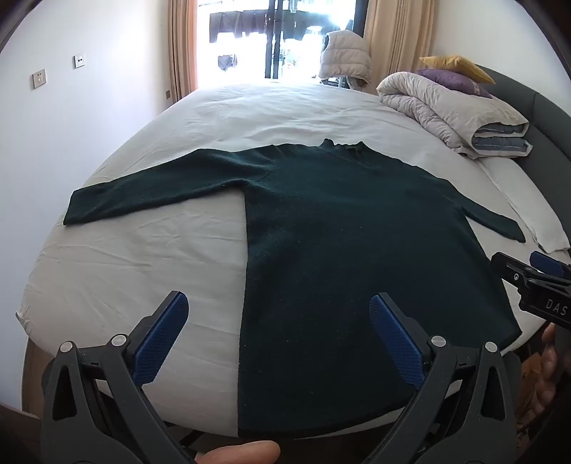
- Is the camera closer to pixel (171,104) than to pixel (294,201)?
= No.
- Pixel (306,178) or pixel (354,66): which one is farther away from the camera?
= pixel (354,66)
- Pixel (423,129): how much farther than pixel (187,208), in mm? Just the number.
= 564
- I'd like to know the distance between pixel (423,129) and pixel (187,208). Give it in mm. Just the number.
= 1171
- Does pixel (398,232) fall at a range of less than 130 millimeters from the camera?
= No.
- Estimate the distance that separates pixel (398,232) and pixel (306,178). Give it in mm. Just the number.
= 193
